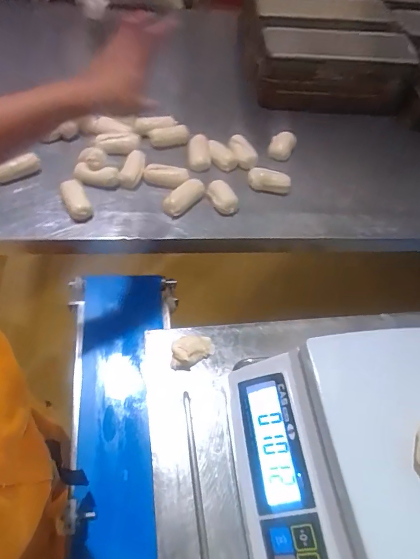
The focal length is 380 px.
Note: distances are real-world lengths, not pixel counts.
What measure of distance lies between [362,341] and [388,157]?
2.750 feet

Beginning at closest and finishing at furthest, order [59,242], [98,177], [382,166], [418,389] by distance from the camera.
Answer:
[418,389] → [59,242] → [98,177] → [382,166]

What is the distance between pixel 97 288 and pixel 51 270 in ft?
0.32

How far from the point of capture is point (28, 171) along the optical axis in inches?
31.32

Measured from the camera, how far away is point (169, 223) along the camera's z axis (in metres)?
0.76

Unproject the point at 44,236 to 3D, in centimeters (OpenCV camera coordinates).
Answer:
(-32.1, -8.0, 72.3)

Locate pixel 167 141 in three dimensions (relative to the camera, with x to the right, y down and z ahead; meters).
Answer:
(-0.101, -0.315, 0.906)

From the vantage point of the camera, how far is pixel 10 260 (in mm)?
736

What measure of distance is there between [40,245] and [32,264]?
1.91 inches

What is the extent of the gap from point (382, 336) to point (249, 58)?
2.985 feet

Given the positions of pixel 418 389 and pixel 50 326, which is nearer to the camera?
pixel 418 389

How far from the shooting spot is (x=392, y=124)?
1.03 meters

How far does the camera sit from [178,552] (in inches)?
14.12

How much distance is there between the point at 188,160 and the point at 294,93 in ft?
1.08

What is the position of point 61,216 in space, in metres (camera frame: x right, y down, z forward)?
(-0.293, -0.122, 0.741)

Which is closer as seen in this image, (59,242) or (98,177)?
(59,242)

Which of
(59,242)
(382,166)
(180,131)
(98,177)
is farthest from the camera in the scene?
(382,166)

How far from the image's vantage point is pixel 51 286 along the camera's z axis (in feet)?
2.52

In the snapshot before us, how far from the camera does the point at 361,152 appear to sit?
106.2 centimetres

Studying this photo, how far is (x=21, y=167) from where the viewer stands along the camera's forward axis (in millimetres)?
789

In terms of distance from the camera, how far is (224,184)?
2.665 feet

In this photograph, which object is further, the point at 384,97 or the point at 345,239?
the point at 384,97

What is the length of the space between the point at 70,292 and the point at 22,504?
1.839ft
